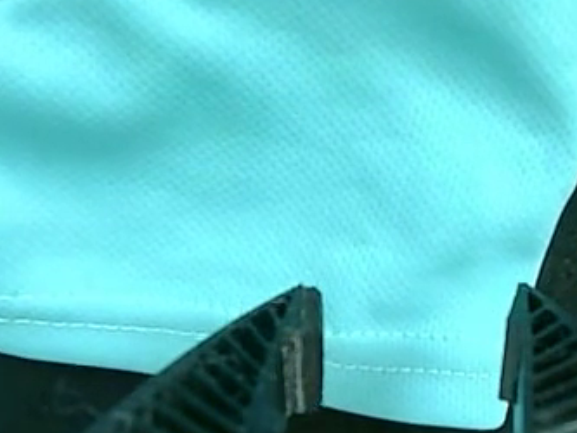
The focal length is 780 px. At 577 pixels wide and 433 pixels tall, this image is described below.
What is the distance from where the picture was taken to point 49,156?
14.0cm

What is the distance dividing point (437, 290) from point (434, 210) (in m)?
0.02

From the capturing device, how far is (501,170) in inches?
5.24

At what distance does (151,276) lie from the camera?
0.480ft

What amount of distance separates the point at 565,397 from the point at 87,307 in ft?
0.29

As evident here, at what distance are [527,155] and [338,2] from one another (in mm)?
41

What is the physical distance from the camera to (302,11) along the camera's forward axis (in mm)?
129

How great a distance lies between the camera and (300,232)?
0.465 feet

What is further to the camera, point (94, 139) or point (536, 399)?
point (94, 139)

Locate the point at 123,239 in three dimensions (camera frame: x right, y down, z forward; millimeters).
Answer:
(-30, 4, 145)

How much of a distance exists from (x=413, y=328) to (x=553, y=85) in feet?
0.17

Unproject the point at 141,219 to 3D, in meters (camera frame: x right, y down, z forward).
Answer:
(-0.026, 0.000, 0.143)

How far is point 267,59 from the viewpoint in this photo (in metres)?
0.13

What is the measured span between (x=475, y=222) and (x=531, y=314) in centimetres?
2.5

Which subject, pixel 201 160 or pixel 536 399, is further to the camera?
pixel 201 160

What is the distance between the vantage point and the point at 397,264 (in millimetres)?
141

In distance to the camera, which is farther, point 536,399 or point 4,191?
point 4,191

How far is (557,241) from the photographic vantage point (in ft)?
0.49

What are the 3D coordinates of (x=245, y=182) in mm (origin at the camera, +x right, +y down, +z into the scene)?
(-8, -6, 140)

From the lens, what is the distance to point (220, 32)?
13.1 cm

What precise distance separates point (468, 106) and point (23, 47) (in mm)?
75
